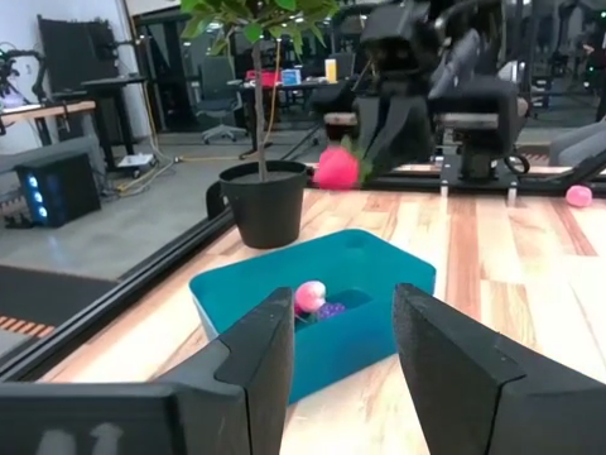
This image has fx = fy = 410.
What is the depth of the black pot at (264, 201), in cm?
55.8
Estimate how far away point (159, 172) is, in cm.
440.6
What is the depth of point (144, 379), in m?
0.344
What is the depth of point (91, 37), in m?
3.862
